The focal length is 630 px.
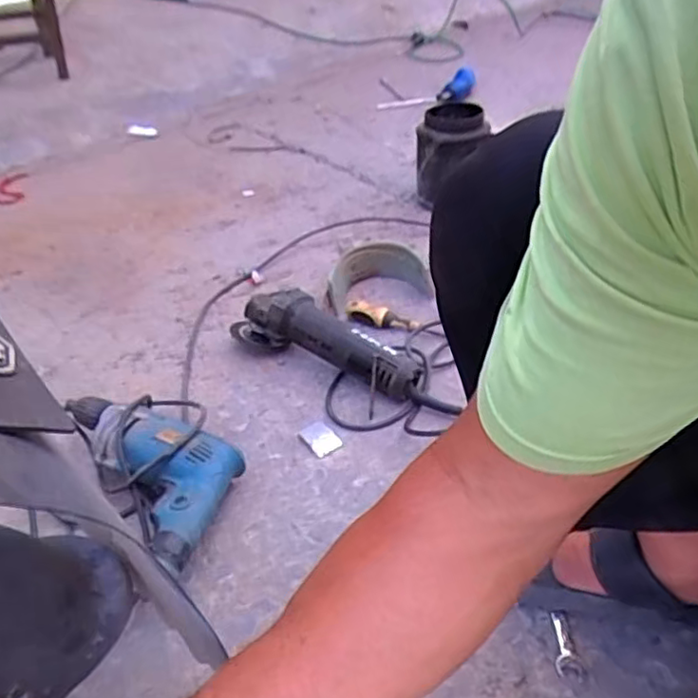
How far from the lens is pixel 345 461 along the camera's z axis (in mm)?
752

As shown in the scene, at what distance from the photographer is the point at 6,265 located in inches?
46.64

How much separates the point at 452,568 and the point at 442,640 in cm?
3.6

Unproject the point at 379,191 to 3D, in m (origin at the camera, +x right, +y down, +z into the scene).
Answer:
(0.066, -0.342, 1.379)

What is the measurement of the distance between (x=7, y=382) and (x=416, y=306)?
77.6 cm

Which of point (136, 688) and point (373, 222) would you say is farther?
point (373, 222)

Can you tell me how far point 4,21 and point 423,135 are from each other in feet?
4.288

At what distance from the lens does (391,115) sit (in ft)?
6.009

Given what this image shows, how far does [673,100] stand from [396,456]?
58.7cm

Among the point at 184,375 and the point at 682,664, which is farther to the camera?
the point at 184,375

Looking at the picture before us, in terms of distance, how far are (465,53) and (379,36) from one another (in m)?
0.365

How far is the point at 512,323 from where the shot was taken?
28.5 cm

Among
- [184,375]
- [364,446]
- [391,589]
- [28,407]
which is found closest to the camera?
[28,407]

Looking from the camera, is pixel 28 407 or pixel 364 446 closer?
pixel 28 407

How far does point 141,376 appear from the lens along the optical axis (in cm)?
90.3

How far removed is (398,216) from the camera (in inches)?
49.68

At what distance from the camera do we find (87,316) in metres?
1.058

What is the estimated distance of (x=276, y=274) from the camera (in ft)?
3.683

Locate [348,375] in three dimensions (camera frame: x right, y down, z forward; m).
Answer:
(-0.001, 0.035, 0.835)

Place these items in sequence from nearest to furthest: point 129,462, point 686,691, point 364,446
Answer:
1. point 686,691
2. point 129,462
3. point 364,446

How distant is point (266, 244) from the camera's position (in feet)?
3.889

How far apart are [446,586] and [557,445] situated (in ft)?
0.326

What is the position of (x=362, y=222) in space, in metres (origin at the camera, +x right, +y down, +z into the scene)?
(0.026, -0.245, 1.230)
